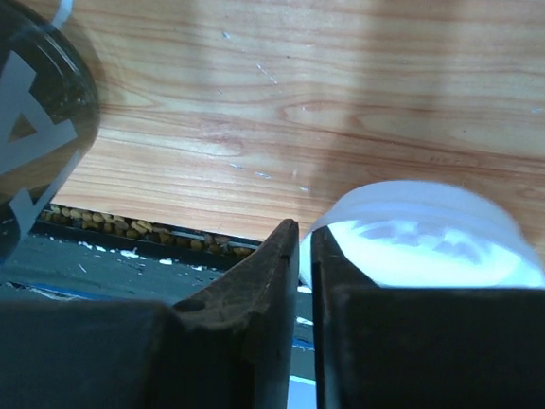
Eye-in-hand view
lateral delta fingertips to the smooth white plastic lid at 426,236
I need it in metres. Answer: 0.046 metres to the right, roughly.
